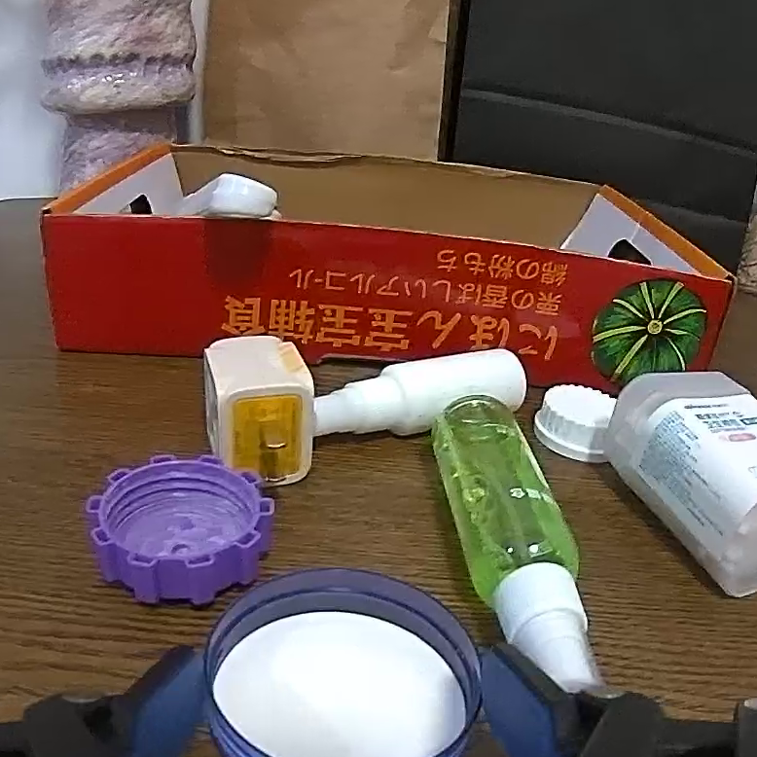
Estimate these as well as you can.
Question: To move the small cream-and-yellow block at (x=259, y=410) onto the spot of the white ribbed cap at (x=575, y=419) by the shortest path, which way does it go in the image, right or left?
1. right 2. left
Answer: 1.

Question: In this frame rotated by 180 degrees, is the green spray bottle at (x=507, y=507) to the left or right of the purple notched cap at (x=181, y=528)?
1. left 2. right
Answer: 1.

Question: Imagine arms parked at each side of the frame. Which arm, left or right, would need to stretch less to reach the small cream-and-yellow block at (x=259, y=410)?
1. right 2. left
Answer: 2.

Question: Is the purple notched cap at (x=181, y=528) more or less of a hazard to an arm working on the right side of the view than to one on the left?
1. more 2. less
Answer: 2.

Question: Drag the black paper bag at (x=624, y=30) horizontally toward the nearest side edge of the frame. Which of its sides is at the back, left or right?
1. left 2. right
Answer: 1.

